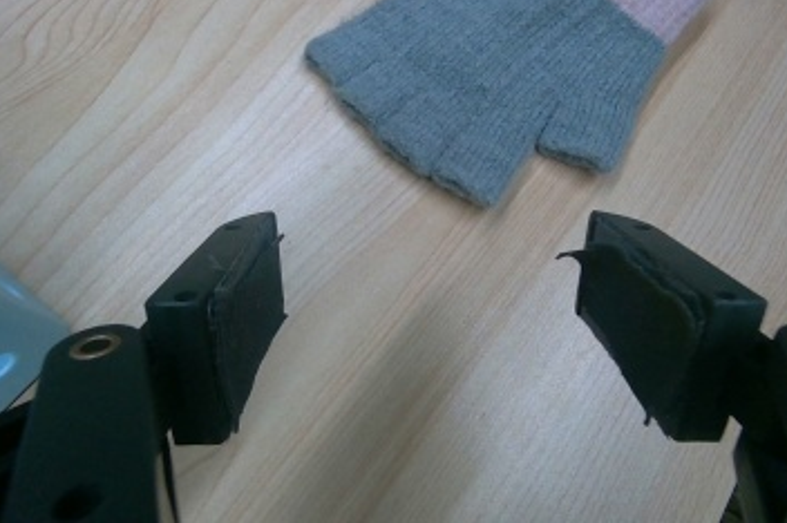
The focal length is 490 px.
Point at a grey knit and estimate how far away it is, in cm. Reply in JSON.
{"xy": [481, 70], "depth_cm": 18.0}
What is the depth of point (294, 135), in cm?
17.4
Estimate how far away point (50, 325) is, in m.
0.132
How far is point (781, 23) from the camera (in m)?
0.215
